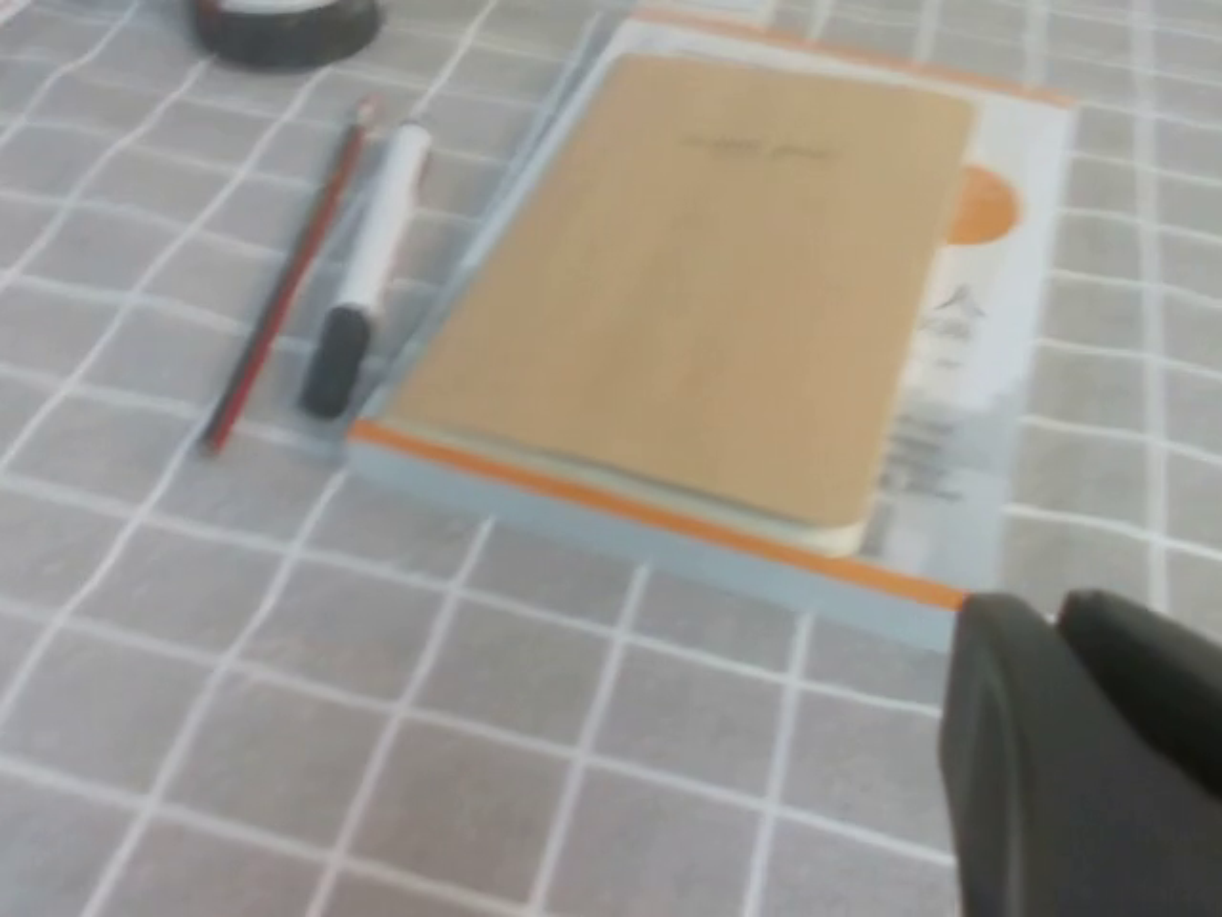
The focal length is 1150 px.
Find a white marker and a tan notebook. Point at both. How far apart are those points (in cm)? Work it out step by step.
White marker: at (350, 323), depth ≈ 37.3 cm
Tan notebook: at (680, 333), depth ≈ 35.1 cm
Gap across the image ≈ 10.5 cm
Depth gap = 37.3 - 35.1 = 2.2 cm
Distance = sqrt(gap across the image^2 + depth gap^2) = sqrt(10.5^2 + 2.2^2) = 10.7 cm
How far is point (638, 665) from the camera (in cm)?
30.7
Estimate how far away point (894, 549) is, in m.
0.32
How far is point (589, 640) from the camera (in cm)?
31.1
